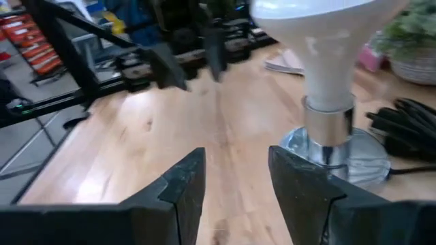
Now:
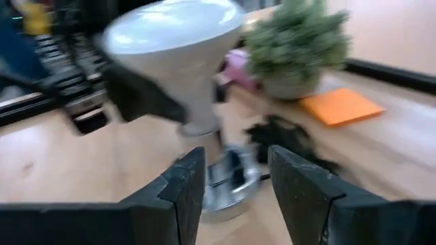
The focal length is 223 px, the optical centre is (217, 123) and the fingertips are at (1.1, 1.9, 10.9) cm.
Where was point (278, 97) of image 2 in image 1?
[409, 80]
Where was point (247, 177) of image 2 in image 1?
[369, 167]
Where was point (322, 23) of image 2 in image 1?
out of view
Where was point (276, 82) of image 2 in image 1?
[408, 62]
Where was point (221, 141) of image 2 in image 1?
[351, 121]
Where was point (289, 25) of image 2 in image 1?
out of view
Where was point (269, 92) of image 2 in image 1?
[398, 73]
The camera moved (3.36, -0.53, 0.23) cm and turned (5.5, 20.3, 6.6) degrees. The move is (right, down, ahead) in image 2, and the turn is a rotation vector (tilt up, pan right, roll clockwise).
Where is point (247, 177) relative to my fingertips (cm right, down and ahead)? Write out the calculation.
Match in image 1: (369, 167)
Lens distortion: small
Without the rotation = (369, 167) rotated by (-5.5, -20.3, -6.6) degrees = (279, 170)
Shift in x = 279 - 247 = 32 px
Pixels from centre = 279 - 217 = 62 px
Depth = (focal length × move right - pixels from centre × move ahead) / shift = (223 × 3.36 - 62 × 0.23) / 32 = (749.28 - 14.26) / 32 = 735.02 / 32 = 23.0 cm
Right of the camera = (x - centre x) × depth / focal length = (247 - 217) × 23.0 / 223 = 3.1 cm
Down from the camera = (y - centre y) × depth / focal length = (177 - 123) × 23.0 / 223 = 5.6 cm
From the fingertips = (right, down, depth) - fingertips = (3.1, 5.6, 23.0) - (1.1, 1.9, 10.9) = (2.0, 3.7, 12.1) cm
Between the fingers? no
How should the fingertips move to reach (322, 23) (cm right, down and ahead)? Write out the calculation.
Match in image 1: out of view, so can't triangulate
Depth ≈ 26.3 cm
Right of the camera ≈ 12.5 cm
Down from the camera ≈ -11.9 cm
From the fingertips = (right, down, depth) - fingertips = (12.5, -11.9, 26.3) - (1.1, 1.9, 10.9) = (11.4, -13.8, 15.4) cm
Between the fingers? no
